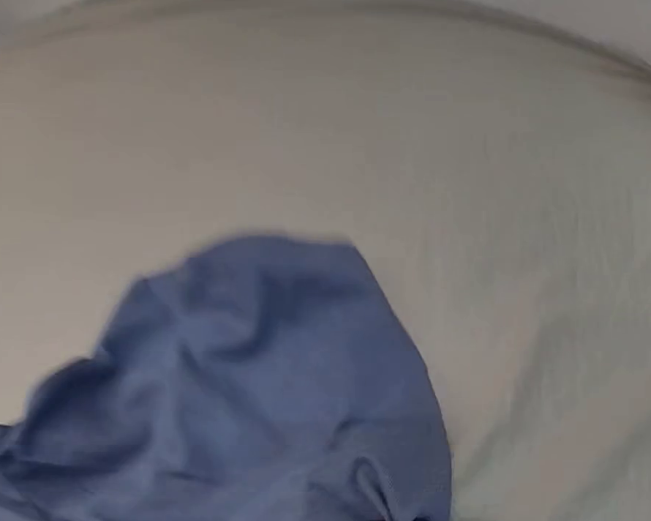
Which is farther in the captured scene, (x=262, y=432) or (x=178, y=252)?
(x=178, y=252)

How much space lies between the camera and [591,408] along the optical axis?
182 millimetres

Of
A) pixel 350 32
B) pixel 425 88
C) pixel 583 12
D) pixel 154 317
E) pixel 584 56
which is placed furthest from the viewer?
pixel 583 12

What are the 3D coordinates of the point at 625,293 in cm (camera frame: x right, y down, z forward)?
(20.9, 1.4, 24.1)

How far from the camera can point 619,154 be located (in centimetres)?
38.8

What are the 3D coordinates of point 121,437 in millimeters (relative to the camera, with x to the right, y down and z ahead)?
(-92, 71, 158)

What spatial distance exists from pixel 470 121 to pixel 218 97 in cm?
25.4

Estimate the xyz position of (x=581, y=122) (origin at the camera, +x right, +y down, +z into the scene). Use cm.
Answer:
(29.9, -18.5, 43.2)

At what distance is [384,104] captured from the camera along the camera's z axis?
402 mm

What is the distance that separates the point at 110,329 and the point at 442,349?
0.560ft

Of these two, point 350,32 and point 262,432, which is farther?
point 350,32

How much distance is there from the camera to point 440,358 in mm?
204

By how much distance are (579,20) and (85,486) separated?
47.80 inches

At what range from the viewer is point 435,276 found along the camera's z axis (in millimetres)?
244

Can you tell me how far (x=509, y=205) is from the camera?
0.297m

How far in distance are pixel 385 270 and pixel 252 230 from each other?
0.090 metres

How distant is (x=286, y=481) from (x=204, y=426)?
0.042 metres

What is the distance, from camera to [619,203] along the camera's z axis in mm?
317

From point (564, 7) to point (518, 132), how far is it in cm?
76.1

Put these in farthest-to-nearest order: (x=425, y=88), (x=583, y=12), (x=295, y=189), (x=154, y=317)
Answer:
(x=583, y=12), (x=425, y=88), (x=295, y=189), (x=154, y=317)

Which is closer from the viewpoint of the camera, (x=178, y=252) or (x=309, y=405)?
(x=309, y=405)

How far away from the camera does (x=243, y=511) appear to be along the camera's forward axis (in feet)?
0.450

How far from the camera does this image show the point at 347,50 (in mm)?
516
